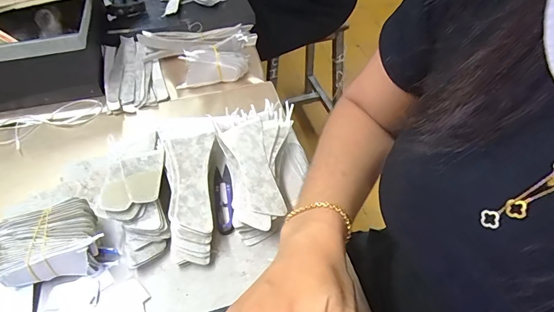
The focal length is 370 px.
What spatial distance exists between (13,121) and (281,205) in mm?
444

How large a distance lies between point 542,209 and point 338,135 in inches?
7.94

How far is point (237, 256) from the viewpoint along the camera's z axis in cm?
41.4

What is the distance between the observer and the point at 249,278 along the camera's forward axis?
15.62 inches

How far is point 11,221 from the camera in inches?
14.51

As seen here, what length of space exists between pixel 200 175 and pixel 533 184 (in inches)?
13.16

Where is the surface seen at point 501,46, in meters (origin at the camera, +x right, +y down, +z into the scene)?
(0.115, -0.056, 0.194)

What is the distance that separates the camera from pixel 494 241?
20.2cm

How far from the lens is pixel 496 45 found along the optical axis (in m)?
0.197

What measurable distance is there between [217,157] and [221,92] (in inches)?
5.55

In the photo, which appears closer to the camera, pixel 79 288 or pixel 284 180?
pixel 79 288

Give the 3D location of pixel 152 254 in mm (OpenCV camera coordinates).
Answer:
(-138, 108, 400)

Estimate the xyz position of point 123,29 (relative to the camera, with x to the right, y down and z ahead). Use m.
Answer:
(-0.297, -0.243, 0.679)

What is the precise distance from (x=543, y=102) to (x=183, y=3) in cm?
70.7

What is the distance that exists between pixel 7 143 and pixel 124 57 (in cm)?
24.1

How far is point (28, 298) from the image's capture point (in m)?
0.370

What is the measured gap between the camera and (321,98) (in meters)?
1.532

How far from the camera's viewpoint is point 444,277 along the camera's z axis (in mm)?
256

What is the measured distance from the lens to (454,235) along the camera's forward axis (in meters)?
0.227

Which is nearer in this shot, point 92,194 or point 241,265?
point 241,265

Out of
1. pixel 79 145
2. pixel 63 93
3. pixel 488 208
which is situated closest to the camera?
pixel 488 208

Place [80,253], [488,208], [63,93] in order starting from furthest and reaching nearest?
[63,93]
[80,253]
[488,208]

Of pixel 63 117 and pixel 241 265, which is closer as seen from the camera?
pixel 241 265
